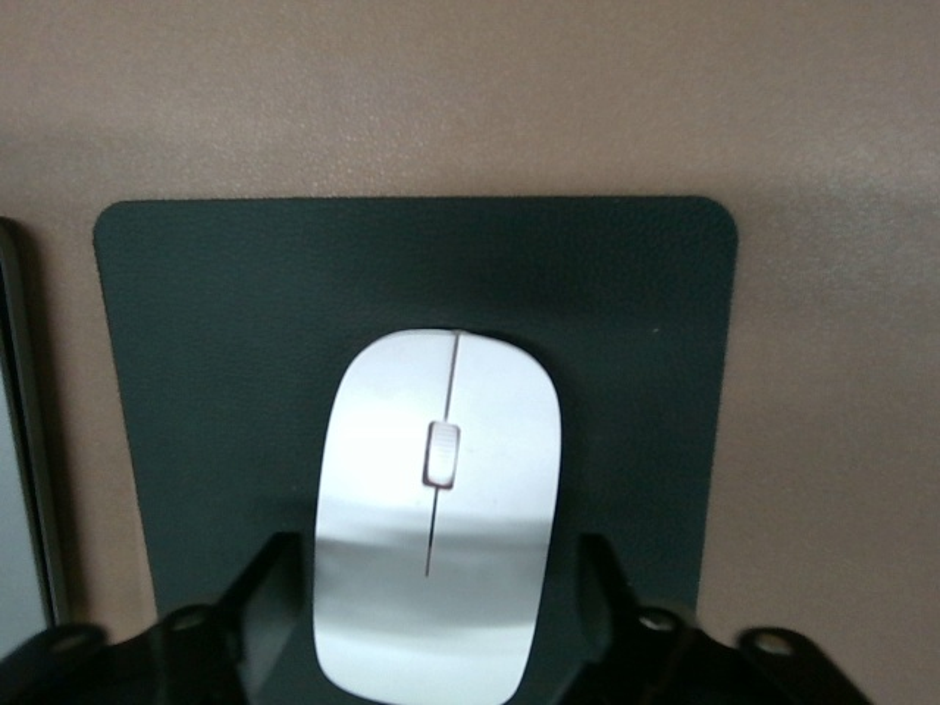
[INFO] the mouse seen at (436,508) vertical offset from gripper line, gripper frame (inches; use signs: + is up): 1
